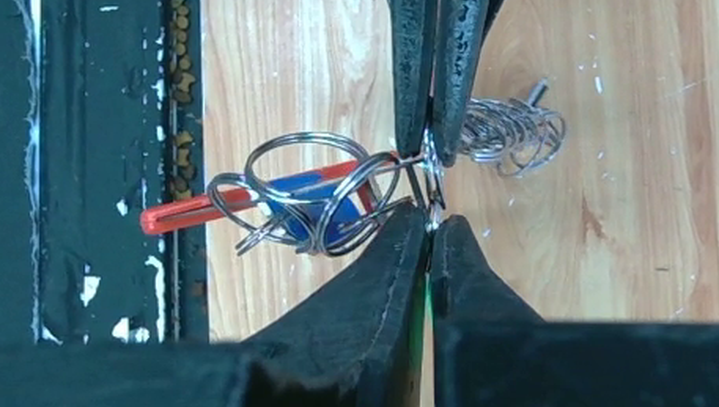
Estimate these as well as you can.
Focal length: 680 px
Q: What's the range from the camera to the surface at <578, 123> (cm)? Answer in a sentence.
A: The camera is 35.0 cm from the surface at <578, 123>.
Q: Is the surface at <317, 271> further away from the camera than the surface at <401, 321>? Return a boolean.
A: True
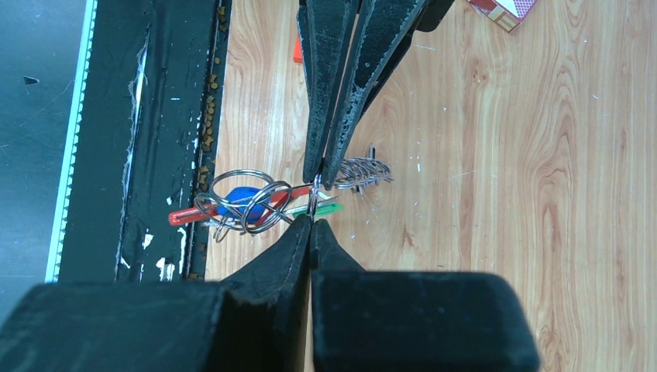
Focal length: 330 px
Q: What's the range from the camera to the surface at <397, 218> (cm)? Answer in a sentence.
A: The camera is 34.7 cm from the surface at <397, 218>.
Q: Is the surface at <154, 51> further away from the camera than the surface at <396, 25>? Return a boolean.
A: True
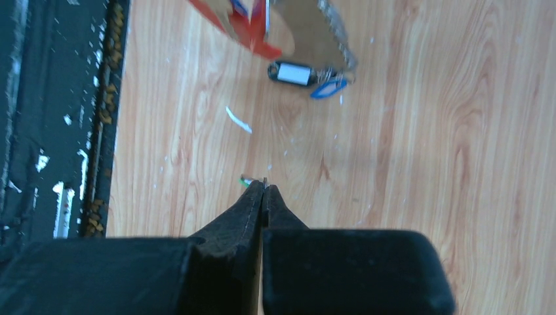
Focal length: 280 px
Q: What's the range from the camera to the surface at <152, 190> (cm)? Answer in a sentence.
A: The camera is 26.6 cm from the surface at <152, 190>.
Q: Is the surface at <217, 231> further away from the camera than the surface at <41, 183>? Return a boolean.
A: False
